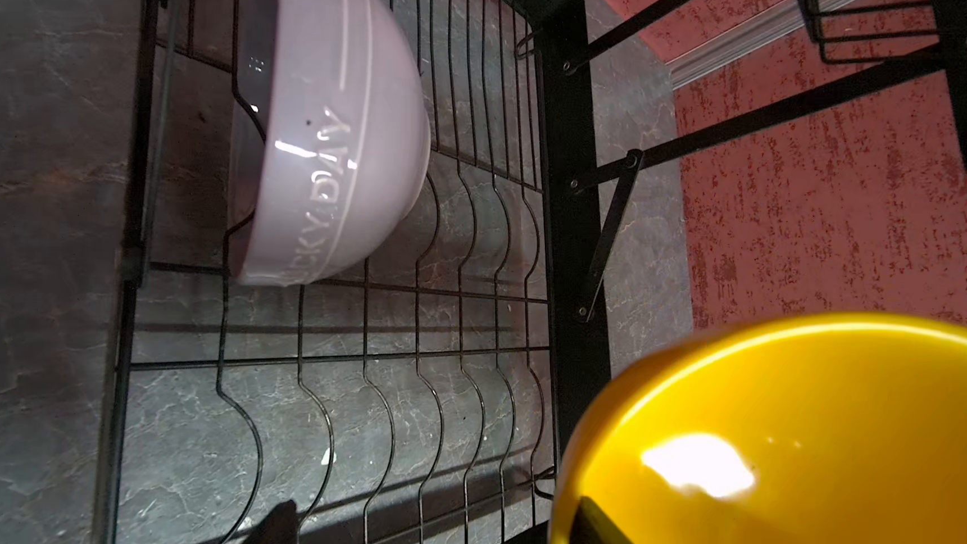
(1) Is the yellow bowl seen at [772, 452] at a smaller or larger distance from the camera than the dish rack seen at [394, 389]? Say closer or farther.
Solution: Closer.
(2) Seen from the wrist camera, is moving the yellow bowl seen at [772, 452] toward the dish rack seen at [394, 389] a move to the right or to the left?
Solution: Left.
